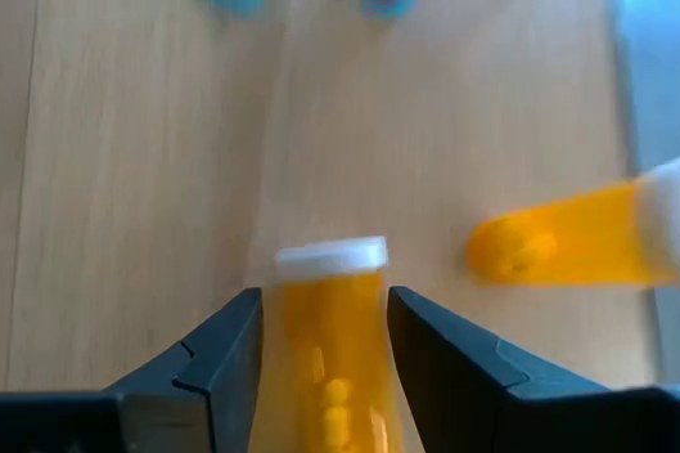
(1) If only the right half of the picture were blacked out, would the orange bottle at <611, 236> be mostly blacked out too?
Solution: yes
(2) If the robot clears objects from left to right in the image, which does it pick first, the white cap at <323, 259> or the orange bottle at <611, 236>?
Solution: the white cap
